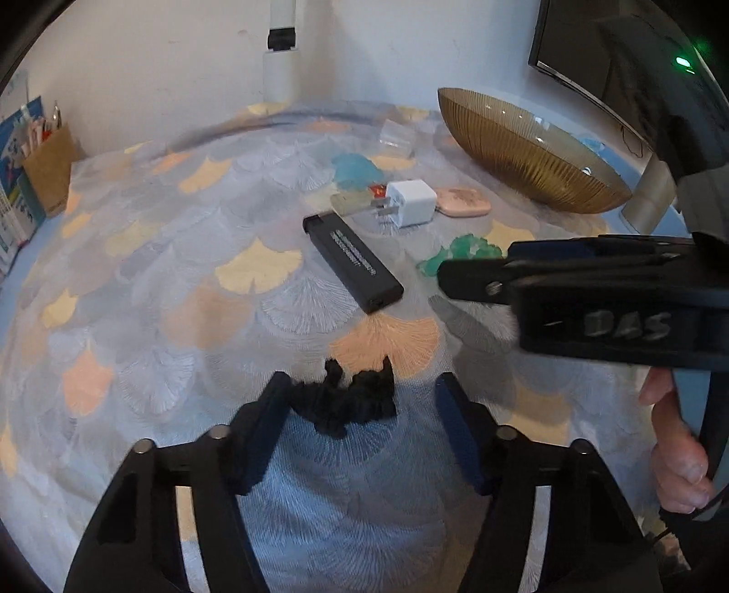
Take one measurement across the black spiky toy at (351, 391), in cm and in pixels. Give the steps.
Real span ~ 4.5 cm
Opposite edges: (296, 414), (393, 375)
Span in pixels = sqrt((393 - 296)**2 + (414 - 375)**2) = 105 px
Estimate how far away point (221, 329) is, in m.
0.137
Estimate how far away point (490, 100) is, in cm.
29.9
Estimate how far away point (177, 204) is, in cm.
19.9
